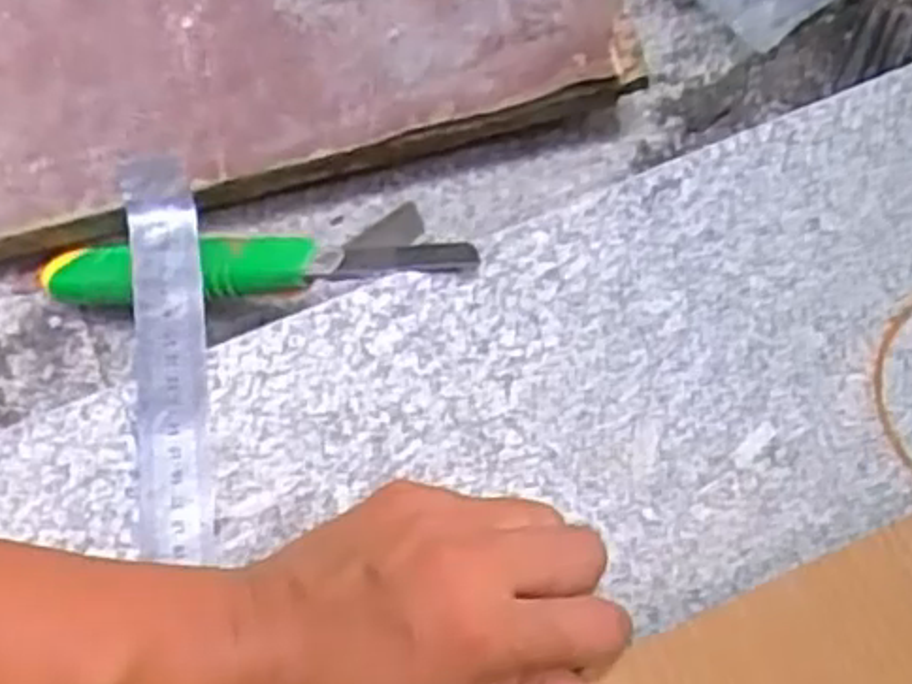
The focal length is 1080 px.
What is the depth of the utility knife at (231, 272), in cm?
47.6
